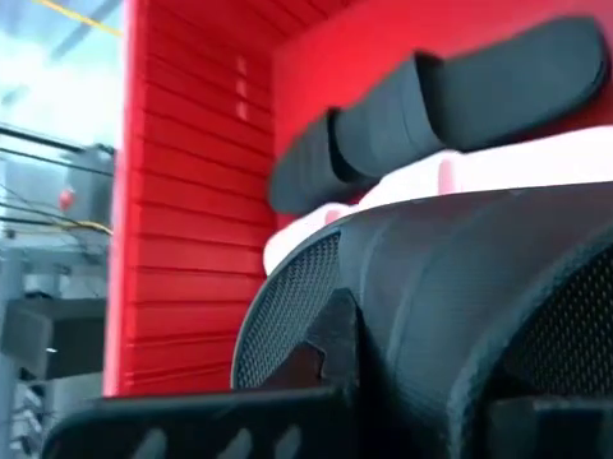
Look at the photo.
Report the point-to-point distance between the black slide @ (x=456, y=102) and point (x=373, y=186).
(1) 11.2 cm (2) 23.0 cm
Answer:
1
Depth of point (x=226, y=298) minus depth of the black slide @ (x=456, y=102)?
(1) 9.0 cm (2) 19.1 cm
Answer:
1
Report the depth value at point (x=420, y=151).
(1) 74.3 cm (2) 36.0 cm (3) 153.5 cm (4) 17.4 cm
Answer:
2
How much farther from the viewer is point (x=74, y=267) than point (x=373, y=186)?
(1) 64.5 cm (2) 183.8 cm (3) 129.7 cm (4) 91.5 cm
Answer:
2
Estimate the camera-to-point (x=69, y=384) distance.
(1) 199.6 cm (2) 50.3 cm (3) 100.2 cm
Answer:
1
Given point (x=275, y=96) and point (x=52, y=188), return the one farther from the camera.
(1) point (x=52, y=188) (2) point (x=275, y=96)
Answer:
1
